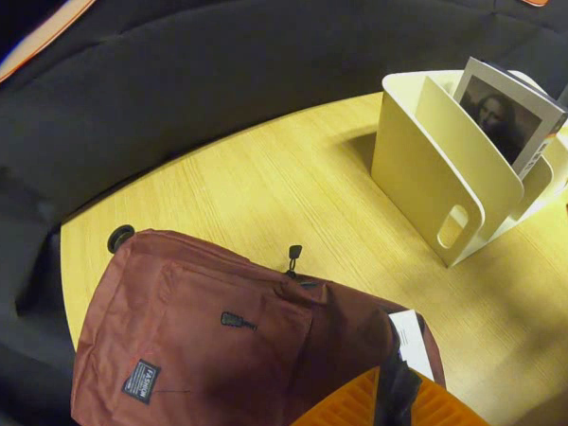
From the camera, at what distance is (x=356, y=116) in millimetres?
603

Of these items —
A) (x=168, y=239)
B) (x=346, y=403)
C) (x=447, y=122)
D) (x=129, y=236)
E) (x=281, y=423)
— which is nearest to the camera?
(x=346, y=403)

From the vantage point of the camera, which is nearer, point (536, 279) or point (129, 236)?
point (536, 279)

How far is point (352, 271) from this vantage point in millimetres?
380

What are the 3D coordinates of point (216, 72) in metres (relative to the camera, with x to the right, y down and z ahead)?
(-0.116, -0.231, 0.398)

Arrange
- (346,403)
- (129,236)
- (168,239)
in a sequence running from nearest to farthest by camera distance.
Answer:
(346,403) → (168,239) → (129,236)

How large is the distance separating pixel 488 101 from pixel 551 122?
10.1cm

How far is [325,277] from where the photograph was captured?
0.377 m

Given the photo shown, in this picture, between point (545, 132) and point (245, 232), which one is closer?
point (545, 132)

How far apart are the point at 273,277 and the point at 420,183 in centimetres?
22.5

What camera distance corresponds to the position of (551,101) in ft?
0.762

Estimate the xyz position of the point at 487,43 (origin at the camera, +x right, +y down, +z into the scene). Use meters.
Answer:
(0.395, -0.470, 0.474)

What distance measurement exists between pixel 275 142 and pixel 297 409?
1.598 ft

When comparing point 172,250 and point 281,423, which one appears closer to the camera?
point 281,423

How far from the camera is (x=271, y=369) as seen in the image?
0.251 metres

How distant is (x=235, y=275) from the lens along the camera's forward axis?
0.296m

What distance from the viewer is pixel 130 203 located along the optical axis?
1.666 ft

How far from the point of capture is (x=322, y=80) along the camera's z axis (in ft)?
1.704

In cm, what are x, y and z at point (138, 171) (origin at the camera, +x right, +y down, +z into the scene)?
(-27.7, -9.3, 51.9)

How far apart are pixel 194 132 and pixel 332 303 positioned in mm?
407

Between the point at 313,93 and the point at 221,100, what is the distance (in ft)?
0.614

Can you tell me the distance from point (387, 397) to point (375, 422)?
1.8 cm

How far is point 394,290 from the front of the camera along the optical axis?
14.00 inches
